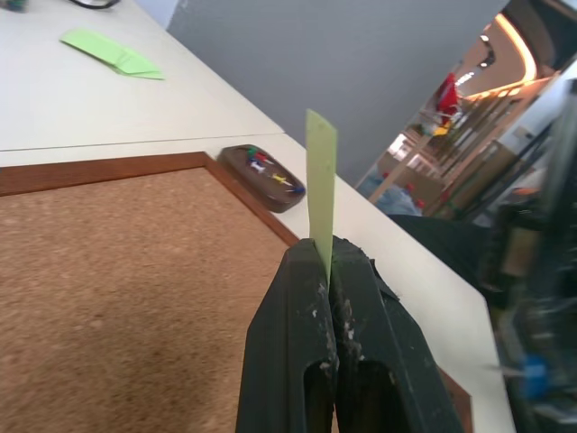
(1) So how far away from us is pixel (197,177) in this picture? Report lengths in m.
Solution: 0.285
(2) How far is pixel (192,196) from me, looking through this camera? Report lengths in m.
Solution: 0.258
(3) From this vantage point, how far off is pixel (41,373)? Report lengths in m.
Solution: 0.119
